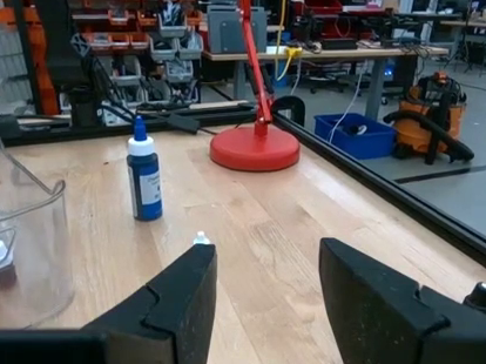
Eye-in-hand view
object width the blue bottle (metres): 0.033
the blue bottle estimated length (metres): 0.122
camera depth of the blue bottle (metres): 0.419
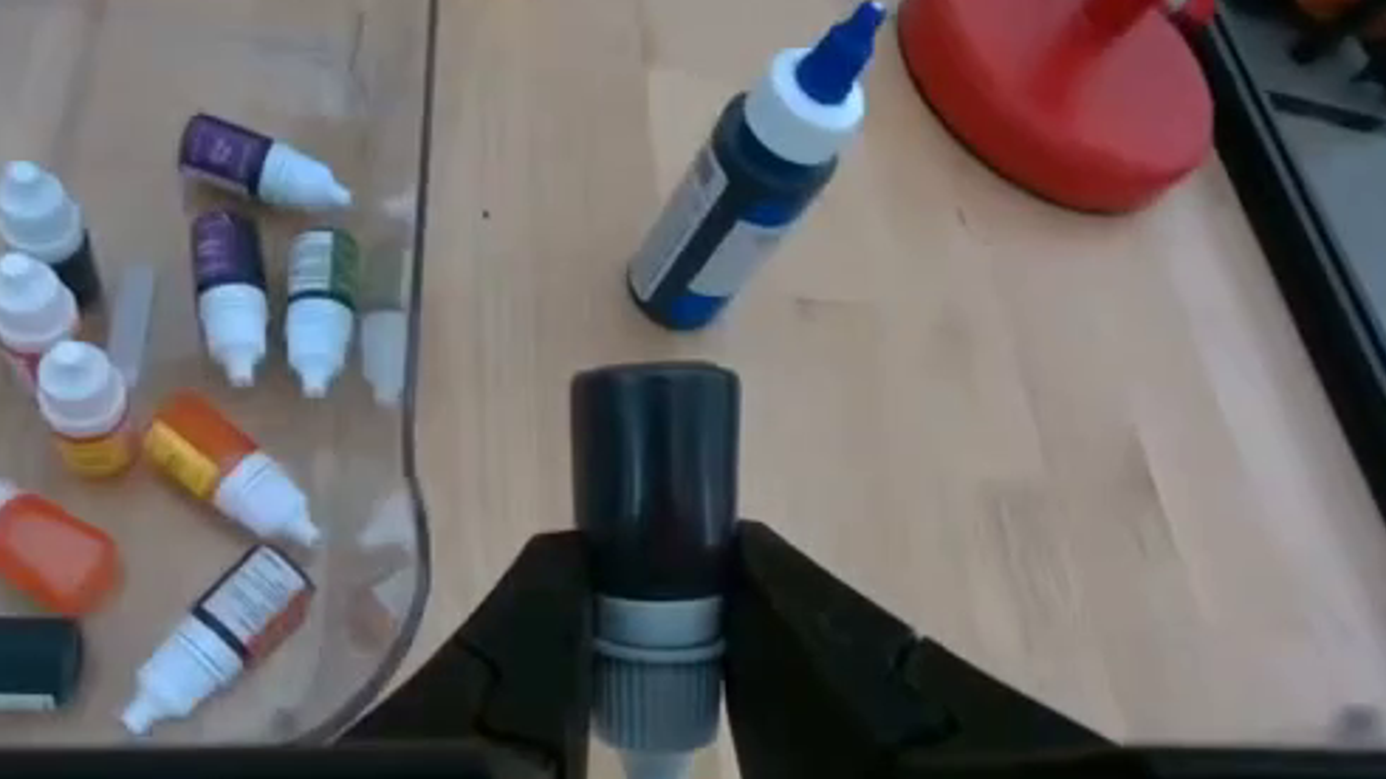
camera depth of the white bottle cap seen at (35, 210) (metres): 0.206
